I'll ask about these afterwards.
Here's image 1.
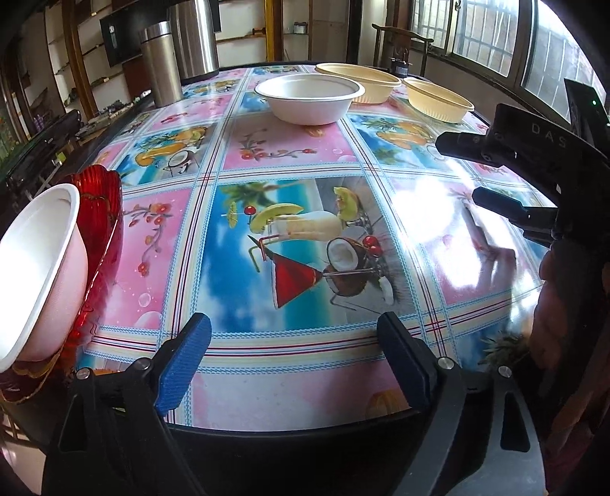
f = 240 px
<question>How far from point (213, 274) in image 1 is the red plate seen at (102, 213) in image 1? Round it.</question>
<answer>roughly 11 centimeters</answer>
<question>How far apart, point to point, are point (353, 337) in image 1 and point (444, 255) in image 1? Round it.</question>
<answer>roughly 9 centimeters</answer>
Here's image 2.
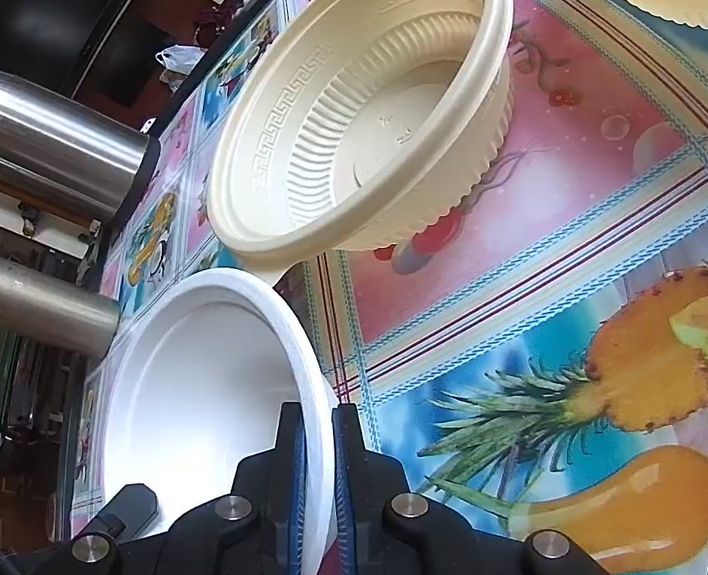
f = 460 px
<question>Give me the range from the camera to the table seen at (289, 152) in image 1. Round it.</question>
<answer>roughly 21 centimeters</answer>
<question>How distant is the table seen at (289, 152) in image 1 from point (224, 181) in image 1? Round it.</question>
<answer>roughly 7 centimeters</answer>
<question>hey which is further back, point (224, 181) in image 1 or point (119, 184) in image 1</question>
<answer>point (224, 181) in image 1</answer>
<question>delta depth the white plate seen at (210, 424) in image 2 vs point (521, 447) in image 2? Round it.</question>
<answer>roughly 6 centimeters</answer>
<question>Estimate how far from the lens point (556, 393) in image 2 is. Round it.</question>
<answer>roughly 11 centimeters</answer>
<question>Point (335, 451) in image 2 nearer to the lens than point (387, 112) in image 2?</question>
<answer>yes</answer>
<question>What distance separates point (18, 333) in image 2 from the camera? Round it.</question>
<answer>roughly 35 centimeters</answer>
